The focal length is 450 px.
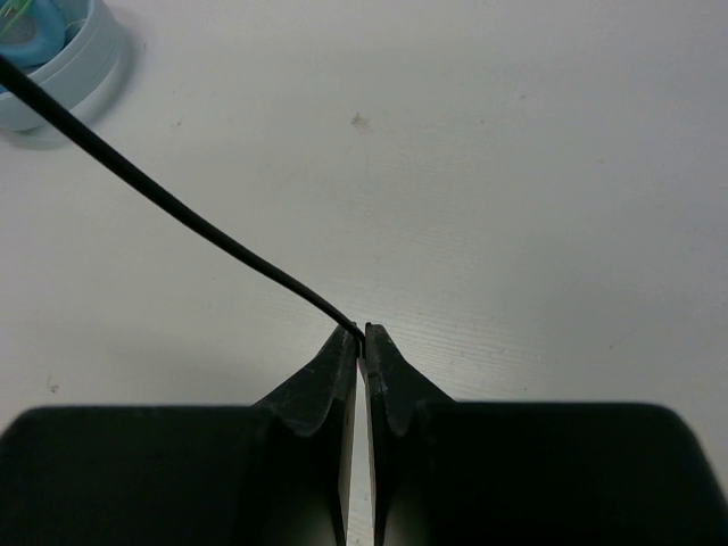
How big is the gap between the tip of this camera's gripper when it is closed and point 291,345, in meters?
0.210

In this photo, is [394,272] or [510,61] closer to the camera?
[394,272]

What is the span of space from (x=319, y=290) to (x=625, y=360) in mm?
221

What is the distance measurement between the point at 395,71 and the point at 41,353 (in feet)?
1.361

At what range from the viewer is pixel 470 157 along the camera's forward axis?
36.6 centimetres

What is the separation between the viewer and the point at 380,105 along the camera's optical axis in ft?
1.329

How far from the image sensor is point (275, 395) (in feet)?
0.283

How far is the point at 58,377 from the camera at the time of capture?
0.390 m

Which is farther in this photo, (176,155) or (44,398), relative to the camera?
(176,155)

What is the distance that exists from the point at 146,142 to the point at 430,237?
31.5 centimetres

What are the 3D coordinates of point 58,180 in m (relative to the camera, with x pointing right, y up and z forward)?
(-0.322, 0.097, 0.473)

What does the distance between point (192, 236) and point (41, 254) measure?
0.561ft

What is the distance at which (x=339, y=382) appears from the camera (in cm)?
10.0

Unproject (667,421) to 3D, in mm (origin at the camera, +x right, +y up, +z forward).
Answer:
(23, -11, 33)

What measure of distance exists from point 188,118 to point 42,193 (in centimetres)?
17.8

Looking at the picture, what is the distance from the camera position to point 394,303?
341 millimetres

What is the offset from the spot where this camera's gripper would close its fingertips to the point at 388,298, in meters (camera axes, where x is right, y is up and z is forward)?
(0.022, 0.000, 0.194)

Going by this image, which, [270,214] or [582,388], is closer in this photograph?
[582,388]

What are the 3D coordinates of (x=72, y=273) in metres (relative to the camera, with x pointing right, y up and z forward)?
(-0.276, -0.002, 0.426)

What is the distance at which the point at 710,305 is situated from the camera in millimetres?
290

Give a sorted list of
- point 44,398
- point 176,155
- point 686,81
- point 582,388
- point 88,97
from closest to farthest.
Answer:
point 582,388 → point 686,81 → point 44,398 → point 176,155 → point 88,97

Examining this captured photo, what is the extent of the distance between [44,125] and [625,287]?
0.570 meters

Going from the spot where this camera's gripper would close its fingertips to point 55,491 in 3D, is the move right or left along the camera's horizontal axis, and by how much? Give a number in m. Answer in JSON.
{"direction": "left", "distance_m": 0.021}

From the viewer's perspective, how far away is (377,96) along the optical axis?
0.410 meters

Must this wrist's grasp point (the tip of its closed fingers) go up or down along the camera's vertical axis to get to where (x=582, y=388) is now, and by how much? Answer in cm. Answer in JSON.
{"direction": "down", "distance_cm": 5.6}

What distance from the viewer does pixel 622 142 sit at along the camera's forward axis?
1.115 feet

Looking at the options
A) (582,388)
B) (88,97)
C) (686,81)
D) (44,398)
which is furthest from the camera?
(88,97)
